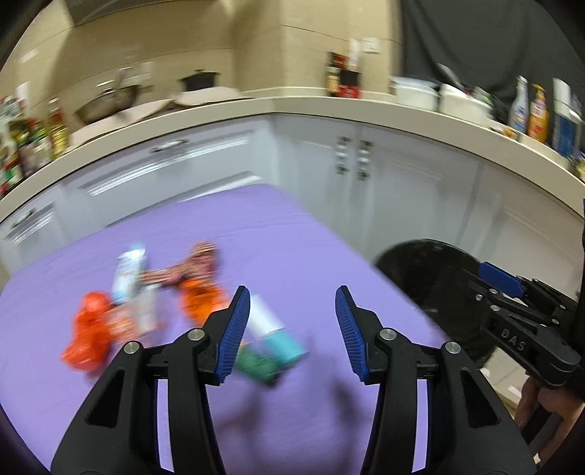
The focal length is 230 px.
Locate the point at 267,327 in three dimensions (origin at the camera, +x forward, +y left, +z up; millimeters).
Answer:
(179, 23, -77)

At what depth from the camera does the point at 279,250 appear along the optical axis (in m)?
0.284

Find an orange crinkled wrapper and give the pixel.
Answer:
[89, 329]

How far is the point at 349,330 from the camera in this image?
0.089 m

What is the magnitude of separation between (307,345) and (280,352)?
0.029 meters

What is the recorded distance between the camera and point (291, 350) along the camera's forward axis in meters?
0.159

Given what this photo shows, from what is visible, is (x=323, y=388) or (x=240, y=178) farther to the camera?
(x=240, y=178)

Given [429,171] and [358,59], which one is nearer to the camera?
[429,171]

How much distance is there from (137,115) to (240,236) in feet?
2.086

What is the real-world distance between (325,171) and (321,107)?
8.70 inches

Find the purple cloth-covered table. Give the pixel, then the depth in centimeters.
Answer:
(292, 234), 31.1 centimeters

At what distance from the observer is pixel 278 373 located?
157mm

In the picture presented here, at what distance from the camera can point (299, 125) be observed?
0.726 meters

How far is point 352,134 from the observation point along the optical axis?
58.4 cm

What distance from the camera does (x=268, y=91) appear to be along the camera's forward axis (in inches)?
35.31

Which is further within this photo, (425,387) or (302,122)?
(302,122)

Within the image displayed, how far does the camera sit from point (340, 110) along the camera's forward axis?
1.805 feet

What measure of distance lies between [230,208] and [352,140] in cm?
42.0

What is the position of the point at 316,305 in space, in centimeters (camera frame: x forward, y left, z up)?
(21.3, -2.2, -6.7)
